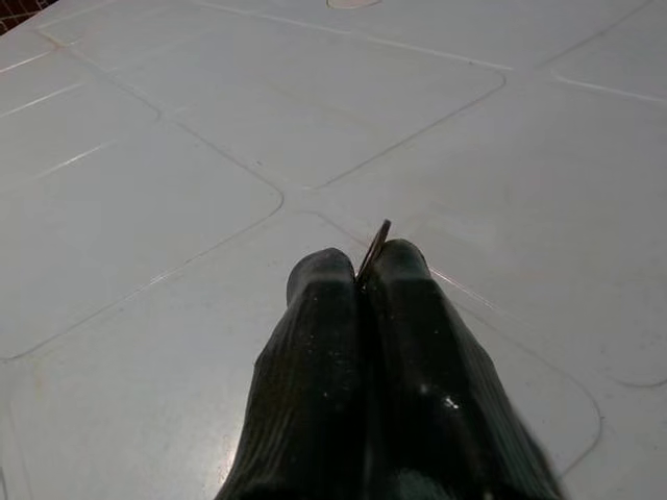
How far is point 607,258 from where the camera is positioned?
0.11 m

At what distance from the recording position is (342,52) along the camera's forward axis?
0.23m

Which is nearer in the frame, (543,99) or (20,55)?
(543,99)

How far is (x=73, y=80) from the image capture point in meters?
0.29

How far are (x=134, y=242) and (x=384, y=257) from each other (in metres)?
0.10

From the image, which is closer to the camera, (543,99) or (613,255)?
(613,255)

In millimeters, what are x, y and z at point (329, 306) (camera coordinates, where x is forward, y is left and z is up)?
(70, 1, -10)

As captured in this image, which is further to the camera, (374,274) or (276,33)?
(276,33)

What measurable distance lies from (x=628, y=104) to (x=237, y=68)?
0.649ft

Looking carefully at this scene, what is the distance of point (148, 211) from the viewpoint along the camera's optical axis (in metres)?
0.16

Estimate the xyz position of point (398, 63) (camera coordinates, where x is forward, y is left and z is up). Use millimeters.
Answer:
(211, -33, 92)

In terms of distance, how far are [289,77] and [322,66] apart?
0.02 m

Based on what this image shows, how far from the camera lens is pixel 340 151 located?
6.53 inches

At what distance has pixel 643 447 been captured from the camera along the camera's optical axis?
0.261ft

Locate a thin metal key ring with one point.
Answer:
[374, 241]

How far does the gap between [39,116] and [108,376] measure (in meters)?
0.22

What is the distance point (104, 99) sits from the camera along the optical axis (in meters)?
0.26

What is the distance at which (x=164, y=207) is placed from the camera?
0.16m
